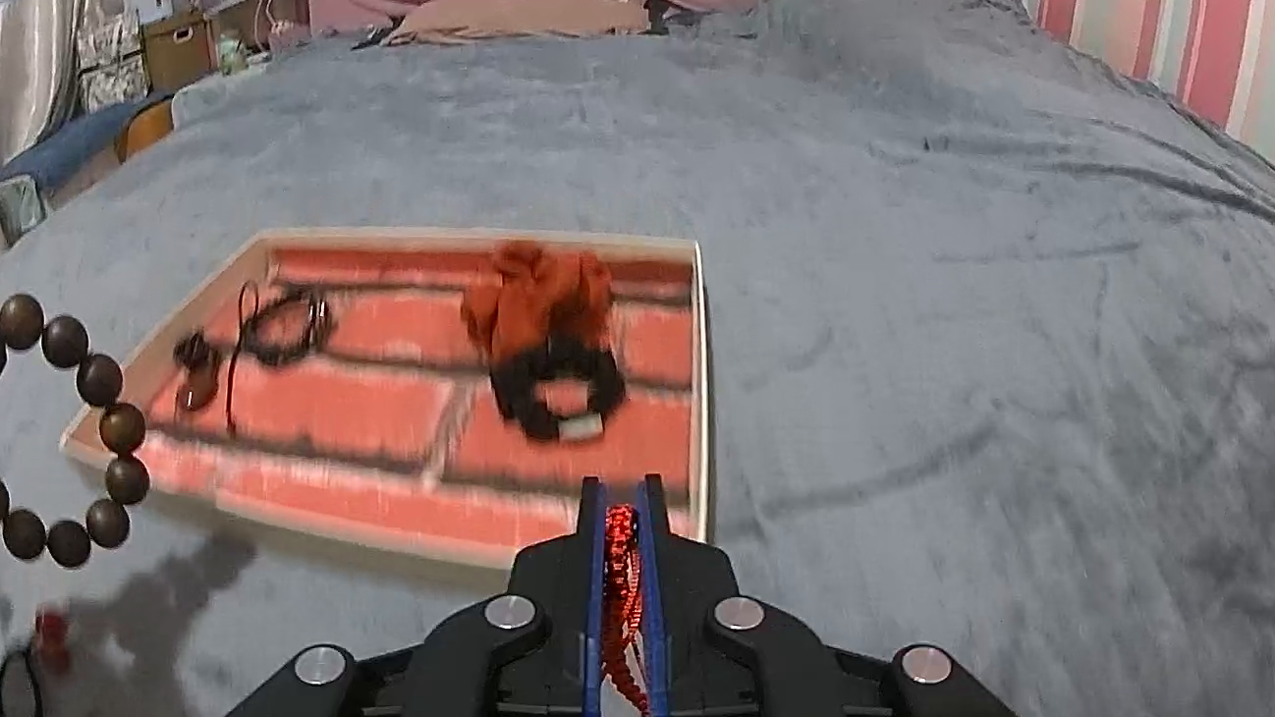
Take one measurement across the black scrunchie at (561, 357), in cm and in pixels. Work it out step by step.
Physical size ≈ 6.4 cm
Edge pixels: (501, 414), (614, 358)
Apparent size = √((614 - 501)² + (414 - 358)²) = 126 px
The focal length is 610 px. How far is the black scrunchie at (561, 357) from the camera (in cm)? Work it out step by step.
Depth = focal length × physical size / apparent size = 610 × 6.4 / 126 = 31.0 cm
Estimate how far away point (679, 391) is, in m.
0.32
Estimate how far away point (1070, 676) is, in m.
0.16
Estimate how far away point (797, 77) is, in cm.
94.5
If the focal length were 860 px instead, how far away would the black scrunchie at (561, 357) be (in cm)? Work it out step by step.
Depth = focal length × physical size / apparent size = 860 × 6.4 / 126 = 43.7 cm
